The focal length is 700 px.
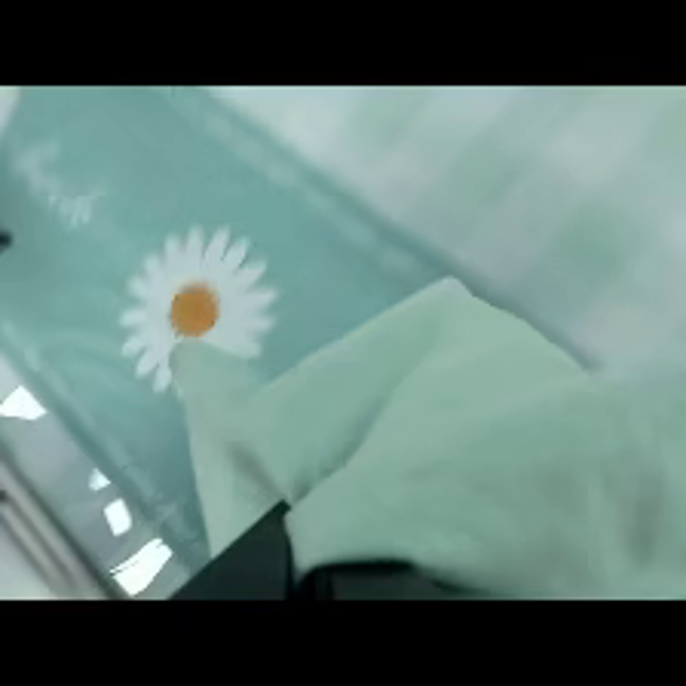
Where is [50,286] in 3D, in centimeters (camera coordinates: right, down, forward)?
(-19.8, -7.6, 56.3)

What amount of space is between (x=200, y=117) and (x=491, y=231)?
0.247 metres

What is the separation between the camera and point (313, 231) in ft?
1.549

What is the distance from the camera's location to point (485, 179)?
1.386ft

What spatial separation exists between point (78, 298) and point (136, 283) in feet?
0.181

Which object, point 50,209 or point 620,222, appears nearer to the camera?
point 620,222

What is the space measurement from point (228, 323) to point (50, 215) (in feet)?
0.657

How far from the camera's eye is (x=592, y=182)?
39.4 cm

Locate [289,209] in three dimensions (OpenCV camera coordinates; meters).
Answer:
(-0.006, -0.118, 0.483)

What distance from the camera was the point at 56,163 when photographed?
1.915 ft

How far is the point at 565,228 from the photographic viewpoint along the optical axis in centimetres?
39.6

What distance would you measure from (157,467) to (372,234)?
0.216 meters

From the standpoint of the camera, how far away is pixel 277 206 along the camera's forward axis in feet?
1.602

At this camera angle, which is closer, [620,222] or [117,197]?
[620,222]

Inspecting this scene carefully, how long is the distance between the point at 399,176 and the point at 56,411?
12.12 inches

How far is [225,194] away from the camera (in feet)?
1.667

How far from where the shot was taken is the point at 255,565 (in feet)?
0.476

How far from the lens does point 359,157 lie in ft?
1.528

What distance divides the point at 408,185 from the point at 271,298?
11.7cm

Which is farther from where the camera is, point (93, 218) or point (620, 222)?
point (93, 218)

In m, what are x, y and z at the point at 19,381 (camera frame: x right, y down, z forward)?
(-0.221, 0.000, 0.558)
